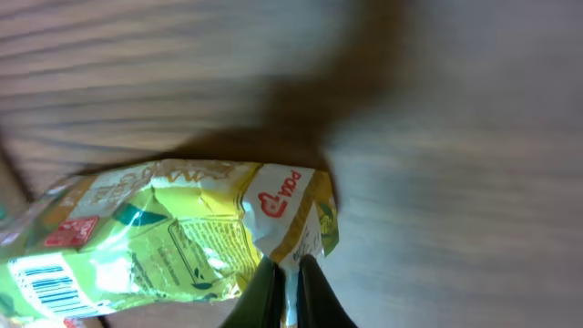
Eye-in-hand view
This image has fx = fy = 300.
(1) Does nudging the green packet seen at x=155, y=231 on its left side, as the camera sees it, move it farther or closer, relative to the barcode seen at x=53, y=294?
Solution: Farther.
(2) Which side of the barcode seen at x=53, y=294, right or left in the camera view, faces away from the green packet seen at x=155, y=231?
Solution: Left.
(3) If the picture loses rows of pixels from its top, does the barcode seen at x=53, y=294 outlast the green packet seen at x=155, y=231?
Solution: Yes.
